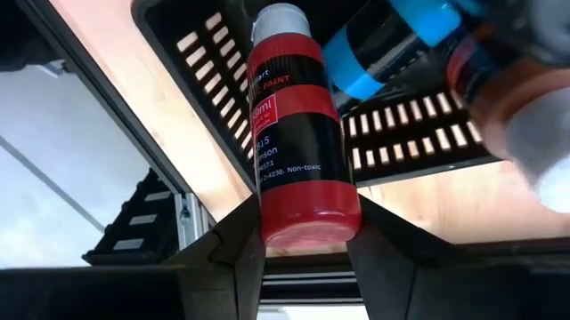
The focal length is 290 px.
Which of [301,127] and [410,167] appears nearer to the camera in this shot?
[301,127]

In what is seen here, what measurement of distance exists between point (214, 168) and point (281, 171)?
164mm

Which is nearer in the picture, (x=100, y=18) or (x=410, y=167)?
(x=410, y=167)

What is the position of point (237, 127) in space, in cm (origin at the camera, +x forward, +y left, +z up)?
(16.3, 2.6, 1.7)

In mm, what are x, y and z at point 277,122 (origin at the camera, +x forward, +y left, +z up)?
(96, 2, 12)

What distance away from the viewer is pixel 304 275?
29.8 centimetres

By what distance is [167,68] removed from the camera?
0.132 m

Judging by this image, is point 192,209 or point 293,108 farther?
point 192,209

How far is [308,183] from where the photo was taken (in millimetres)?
83

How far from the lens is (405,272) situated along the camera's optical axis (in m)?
0.063

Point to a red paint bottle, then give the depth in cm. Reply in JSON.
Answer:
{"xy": [298, 125], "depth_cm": 9.3}

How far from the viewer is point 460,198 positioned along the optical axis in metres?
0.223

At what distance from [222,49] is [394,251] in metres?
0.132

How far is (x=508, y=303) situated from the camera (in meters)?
0.039

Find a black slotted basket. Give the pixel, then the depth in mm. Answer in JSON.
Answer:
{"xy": [223, 81], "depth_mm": 156}

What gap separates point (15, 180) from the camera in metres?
1.382

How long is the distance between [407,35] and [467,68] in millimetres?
25

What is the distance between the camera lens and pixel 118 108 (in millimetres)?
211

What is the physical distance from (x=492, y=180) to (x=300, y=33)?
18.2 cm

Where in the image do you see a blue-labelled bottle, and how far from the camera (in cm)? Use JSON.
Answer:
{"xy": [392, 44], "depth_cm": 11.0}
